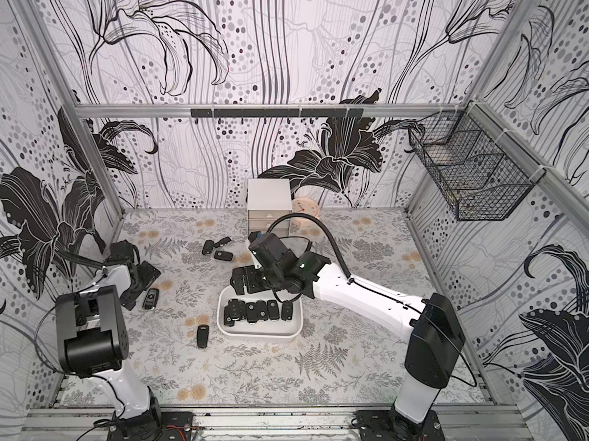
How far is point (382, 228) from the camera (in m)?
1.173
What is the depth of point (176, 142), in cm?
104.0
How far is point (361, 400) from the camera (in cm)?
79.2
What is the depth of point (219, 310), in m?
0.893
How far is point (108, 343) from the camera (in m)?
0.489
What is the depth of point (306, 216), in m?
0.687
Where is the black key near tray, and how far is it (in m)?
(231, 310), 0.932 m
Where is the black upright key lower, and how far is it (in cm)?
(203, 331), 90.4 cm
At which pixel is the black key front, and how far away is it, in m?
(252, 309), 0.942 m
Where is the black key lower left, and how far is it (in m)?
(241, 304), 0.955 m
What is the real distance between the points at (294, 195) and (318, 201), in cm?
10.2
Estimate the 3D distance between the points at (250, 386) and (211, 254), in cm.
45.9
